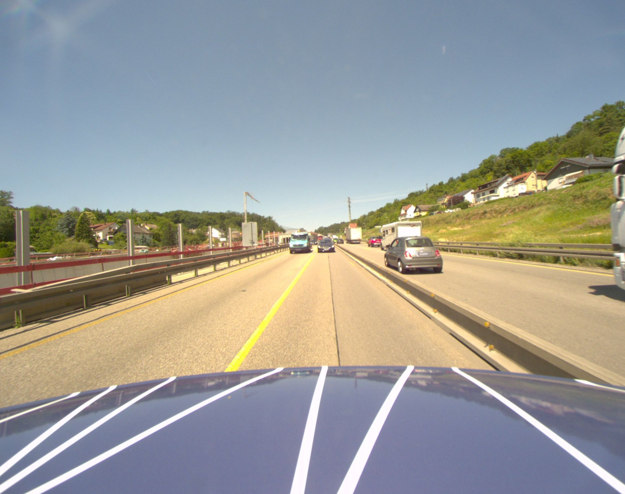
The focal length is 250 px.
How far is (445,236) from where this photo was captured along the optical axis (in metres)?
41.9

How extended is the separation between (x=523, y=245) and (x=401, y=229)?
347 inches

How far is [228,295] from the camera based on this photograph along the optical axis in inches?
312

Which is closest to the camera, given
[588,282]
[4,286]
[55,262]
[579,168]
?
[588,282]

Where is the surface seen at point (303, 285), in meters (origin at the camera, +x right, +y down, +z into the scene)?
(-0.28, 1.36, 8.94)

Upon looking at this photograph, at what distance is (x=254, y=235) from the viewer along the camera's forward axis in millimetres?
22011

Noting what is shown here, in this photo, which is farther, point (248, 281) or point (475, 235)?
point (475, 235)

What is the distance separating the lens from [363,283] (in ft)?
29.3

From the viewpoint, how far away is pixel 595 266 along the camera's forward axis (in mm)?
9108

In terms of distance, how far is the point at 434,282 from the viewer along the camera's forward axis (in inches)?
331

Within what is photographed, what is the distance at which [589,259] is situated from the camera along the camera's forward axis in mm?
8860

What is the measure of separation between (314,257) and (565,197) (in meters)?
45.3

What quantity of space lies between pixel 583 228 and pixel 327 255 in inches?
823

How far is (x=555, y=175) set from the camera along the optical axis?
213ft

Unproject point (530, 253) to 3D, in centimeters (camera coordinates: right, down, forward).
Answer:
(1046, 33, 1157)

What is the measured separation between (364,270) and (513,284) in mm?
5640

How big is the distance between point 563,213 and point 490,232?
27.1 feet

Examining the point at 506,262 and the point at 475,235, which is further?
the point at 475,235

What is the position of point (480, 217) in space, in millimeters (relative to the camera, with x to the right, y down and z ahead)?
(43777, -7695, 63380)

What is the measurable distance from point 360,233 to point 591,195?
3763 cm

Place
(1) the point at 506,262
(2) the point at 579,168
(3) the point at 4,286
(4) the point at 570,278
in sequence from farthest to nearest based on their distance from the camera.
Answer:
(2) the point at 579,168 → (3) the point at 4,286 → (1) the point at 506,262 → (4) the point at 570,278

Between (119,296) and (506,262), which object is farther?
(506,262)

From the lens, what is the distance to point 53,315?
613cm
